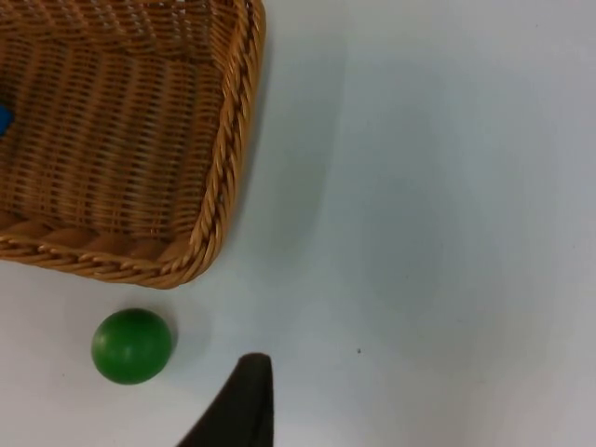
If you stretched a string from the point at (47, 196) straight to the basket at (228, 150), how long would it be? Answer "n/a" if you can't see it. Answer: 13.4 cm
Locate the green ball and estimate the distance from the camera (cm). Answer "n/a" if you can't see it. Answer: (131, 345), 32.0 cm
